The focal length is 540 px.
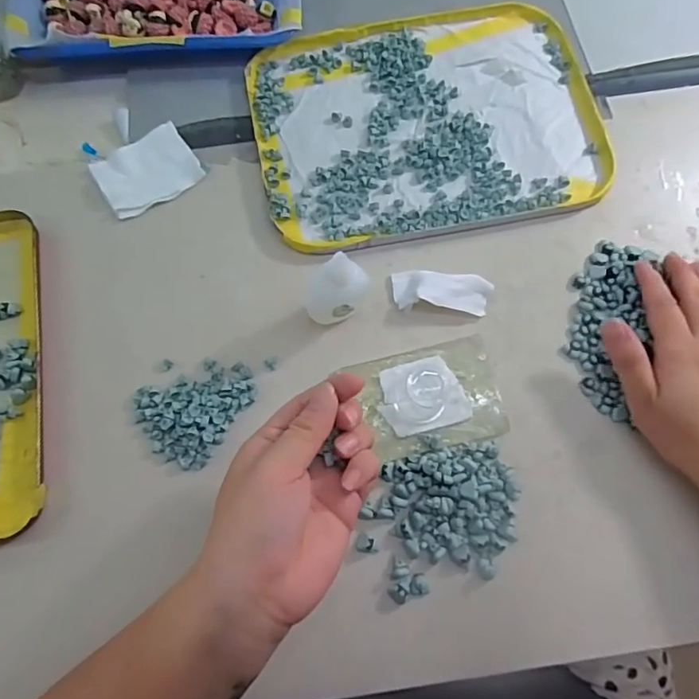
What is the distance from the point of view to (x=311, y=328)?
0.394 meters

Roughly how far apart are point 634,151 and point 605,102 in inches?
2.05

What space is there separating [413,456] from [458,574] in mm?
76

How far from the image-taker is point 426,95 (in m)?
0.445

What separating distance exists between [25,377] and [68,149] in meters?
0.202

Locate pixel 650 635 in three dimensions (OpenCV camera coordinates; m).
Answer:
(0.179, 0.170, 0.345)

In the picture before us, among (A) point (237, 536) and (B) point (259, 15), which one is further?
(B) point (259, 15)

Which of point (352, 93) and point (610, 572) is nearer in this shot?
point (610, 572)

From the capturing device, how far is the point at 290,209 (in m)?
0.413

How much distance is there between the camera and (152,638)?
265mm

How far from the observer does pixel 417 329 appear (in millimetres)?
391

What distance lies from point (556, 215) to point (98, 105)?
39.7 cm

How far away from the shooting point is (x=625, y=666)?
0.465m

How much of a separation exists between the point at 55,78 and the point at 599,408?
0.527 metres

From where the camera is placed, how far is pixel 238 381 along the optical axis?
376 mm

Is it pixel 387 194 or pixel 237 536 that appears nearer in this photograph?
pixel 237 536

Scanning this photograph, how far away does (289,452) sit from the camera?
27.3 cm

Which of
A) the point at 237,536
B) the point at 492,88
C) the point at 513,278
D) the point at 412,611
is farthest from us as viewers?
the point at 492,88

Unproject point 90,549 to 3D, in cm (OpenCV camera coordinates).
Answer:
(-17.2, 13.2, 35.5)

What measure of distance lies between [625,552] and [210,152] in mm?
416

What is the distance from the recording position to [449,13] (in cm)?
46.5

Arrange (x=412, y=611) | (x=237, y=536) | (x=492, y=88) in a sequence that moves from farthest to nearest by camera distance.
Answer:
(x=492, y=88), (x=412, y=611), (x=237, y=536)

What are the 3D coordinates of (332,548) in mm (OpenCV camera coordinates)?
(-10, 102, 284)
